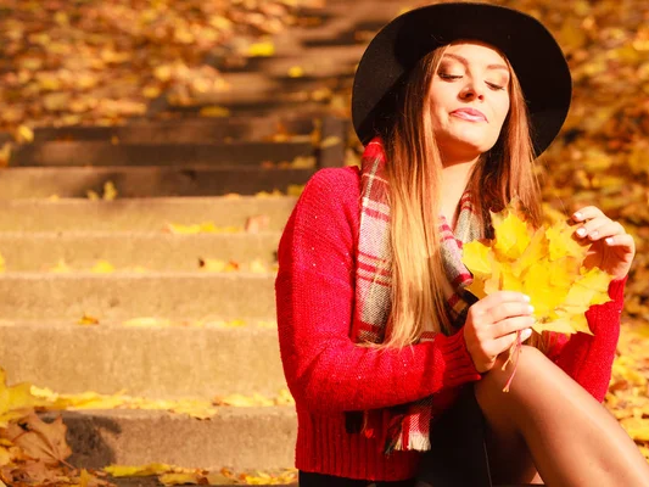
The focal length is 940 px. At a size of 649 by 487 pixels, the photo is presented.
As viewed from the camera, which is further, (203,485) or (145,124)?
(145,124)

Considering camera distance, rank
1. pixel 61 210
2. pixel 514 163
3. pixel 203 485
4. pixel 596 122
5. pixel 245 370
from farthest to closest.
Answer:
pixel 596 122
pixel 61 210
pixel 245 370
pixel 203 485
pixel 514 163

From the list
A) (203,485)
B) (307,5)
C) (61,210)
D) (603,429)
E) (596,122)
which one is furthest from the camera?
(307,5)

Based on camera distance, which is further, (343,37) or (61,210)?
(343,37)

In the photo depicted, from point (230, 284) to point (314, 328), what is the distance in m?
1.71

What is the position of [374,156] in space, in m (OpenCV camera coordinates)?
(0.12, -0.20, 2.20)

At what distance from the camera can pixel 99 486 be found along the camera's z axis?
2.62 m

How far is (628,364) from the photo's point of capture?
10.8 ft

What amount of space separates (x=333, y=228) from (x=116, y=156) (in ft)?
10.7

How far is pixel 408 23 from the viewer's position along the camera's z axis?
222 centimetres

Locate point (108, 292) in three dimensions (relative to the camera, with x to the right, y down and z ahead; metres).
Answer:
(-0.84, 0.19, 3.64)

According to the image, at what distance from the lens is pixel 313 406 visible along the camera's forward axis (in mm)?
1975

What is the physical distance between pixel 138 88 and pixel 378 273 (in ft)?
17.7

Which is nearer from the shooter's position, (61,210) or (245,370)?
(245,370)

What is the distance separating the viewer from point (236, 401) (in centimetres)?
320

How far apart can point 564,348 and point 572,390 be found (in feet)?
1.14

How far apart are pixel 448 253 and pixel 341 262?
0.24m

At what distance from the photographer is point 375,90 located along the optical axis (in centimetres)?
230

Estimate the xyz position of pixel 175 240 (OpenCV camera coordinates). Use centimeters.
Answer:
(-63, -1, 397)

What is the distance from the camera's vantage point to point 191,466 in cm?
297

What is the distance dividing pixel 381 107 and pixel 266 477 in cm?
126

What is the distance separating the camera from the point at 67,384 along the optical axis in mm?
3275

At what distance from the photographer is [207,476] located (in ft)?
9.47
